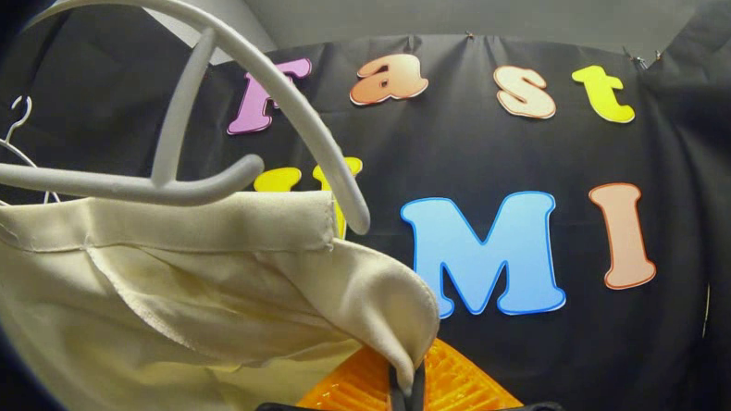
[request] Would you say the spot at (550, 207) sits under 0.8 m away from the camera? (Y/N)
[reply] Y
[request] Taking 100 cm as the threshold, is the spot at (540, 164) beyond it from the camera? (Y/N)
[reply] N
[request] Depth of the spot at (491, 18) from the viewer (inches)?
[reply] 68.8 in
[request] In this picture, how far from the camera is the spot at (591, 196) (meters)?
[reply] 0.557 m
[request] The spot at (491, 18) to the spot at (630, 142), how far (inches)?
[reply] 74.8 in
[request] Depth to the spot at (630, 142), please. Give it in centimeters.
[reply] 57.3 cm
